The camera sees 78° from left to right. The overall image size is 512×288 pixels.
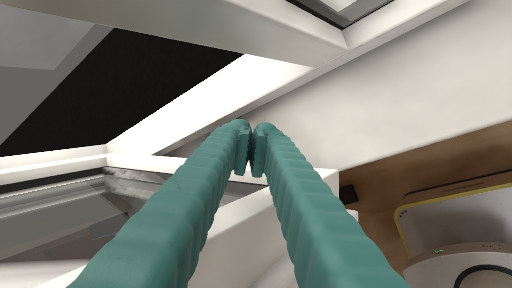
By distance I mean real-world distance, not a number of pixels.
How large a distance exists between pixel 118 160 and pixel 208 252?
479mm

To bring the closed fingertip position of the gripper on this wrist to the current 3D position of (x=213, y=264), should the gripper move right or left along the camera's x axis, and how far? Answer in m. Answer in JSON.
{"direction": "left", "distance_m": 0.024}

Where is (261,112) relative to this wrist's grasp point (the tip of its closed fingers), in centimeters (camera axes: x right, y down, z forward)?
(1.5, -5.7, 24.2)

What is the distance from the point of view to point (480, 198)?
1093 millimetres

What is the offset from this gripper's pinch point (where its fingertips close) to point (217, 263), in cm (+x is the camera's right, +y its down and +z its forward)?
(-2.2, 8.1, -8.2)

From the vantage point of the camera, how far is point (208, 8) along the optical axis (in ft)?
0.651

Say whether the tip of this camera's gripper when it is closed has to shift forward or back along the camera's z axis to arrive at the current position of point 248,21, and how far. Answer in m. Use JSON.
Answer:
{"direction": "back", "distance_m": 0.070}

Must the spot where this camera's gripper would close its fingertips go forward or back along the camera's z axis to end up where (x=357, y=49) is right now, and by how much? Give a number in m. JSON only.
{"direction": "forward", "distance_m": 0.101}

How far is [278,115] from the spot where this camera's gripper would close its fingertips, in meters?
0.233

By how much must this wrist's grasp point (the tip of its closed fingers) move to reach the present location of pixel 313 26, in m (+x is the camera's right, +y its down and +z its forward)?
(0.063, -0.121, 0.016)

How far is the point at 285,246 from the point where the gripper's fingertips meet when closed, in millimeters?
101

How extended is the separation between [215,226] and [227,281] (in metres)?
0.040

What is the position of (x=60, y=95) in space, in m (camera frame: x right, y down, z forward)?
(-1.993, -0.495, 3.230)

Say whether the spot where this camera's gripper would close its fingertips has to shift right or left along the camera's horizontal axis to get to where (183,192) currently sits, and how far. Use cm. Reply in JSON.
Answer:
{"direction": "left", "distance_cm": 2.6}

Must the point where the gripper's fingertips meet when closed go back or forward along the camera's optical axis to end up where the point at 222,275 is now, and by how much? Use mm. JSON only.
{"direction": "back", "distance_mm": 77}

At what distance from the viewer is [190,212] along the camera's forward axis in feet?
0.394

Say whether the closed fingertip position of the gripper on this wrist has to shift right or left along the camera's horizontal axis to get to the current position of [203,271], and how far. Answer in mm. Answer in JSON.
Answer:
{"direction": "left", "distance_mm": 30}

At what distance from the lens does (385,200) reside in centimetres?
154.3

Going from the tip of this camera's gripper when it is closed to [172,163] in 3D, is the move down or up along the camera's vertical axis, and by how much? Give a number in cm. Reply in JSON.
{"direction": "down", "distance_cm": 3.0}
